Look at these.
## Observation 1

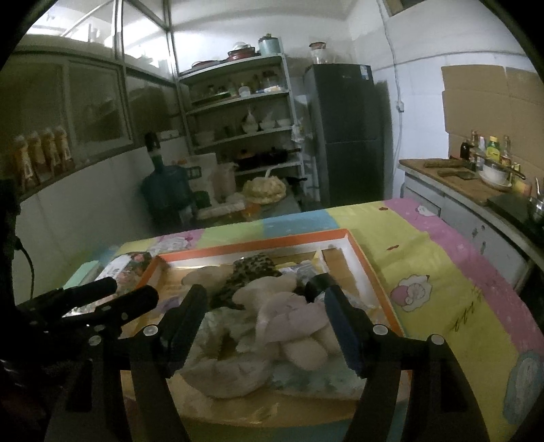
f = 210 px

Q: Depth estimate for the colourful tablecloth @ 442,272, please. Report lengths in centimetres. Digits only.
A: 19.6
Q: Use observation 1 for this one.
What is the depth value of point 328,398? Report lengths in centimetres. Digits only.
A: 10.9
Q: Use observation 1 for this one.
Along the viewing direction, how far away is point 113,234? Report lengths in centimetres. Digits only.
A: 69.8
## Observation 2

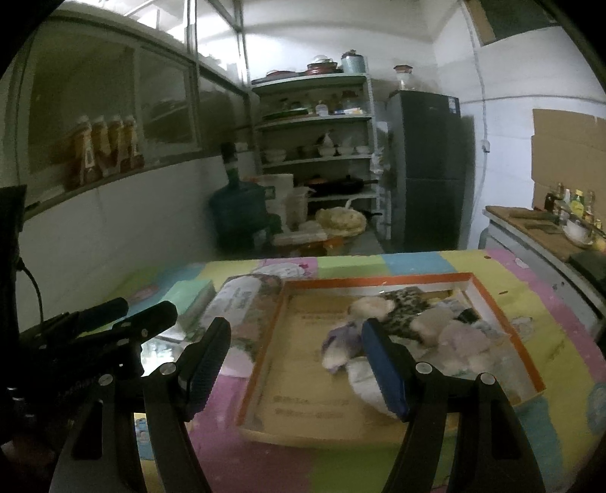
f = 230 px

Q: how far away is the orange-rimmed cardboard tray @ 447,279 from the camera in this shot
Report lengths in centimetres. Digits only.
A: 29.9
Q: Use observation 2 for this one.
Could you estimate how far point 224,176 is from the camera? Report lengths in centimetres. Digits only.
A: 120.7
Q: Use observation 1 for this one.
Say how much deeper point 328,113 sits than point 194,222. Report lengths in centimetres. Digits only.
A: 45.8
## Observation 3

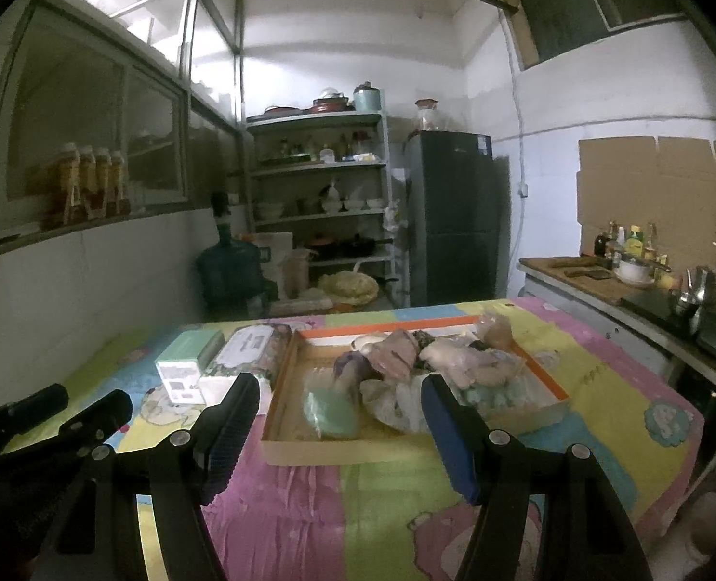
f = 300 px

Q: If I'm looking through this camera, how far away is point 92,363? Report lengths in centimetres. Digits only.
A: 39.2
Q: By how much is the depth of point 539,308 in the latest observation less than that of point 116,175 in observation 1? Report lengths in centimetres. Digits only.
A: 22.5
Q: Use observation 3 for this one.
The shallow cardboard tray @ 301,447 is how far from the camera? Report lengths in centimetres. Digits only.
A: 21.7
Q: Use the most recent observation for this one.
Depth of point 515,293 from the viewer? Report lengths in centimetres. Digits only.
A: 208.9
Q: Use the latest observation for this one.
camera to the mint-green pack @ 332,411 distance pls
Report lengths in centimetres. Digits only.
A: 25.4
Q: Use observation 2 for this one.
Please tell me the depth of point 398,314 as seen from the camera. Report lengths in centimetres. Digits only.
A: 25.2
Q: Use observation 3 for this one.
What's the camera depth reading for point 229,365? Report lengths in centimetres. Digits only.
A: 29.3
